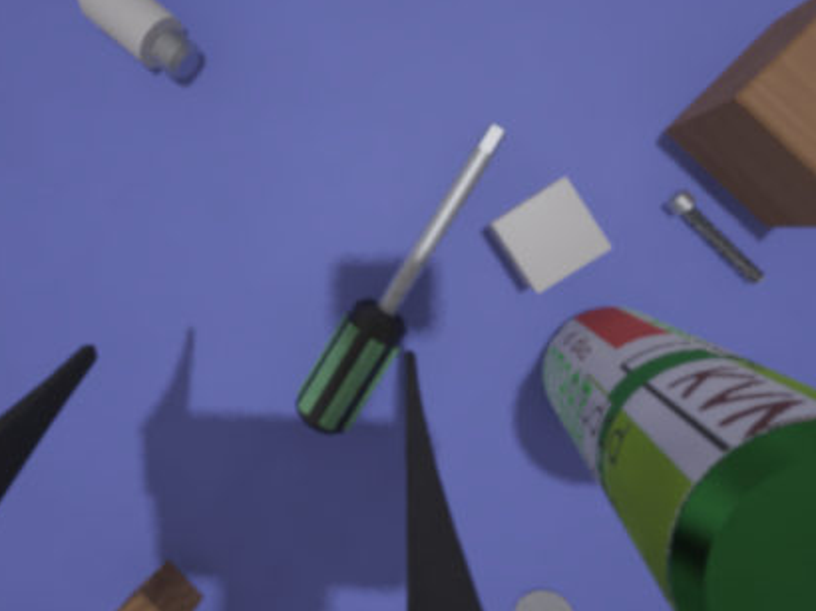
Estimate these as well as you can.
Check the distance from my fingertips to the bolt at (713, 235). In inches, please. 6.8 inches.
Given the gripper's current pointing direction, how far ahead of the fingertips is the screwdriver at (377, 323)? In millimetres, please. About 51 millimetres.
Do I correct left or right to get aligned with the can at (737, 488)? Easy: right.
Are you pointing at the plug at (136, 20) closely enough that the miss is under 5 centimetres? no
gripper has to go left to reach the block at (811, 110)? no
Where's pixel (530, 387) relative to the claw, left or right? It's right for pixel (530, 387).
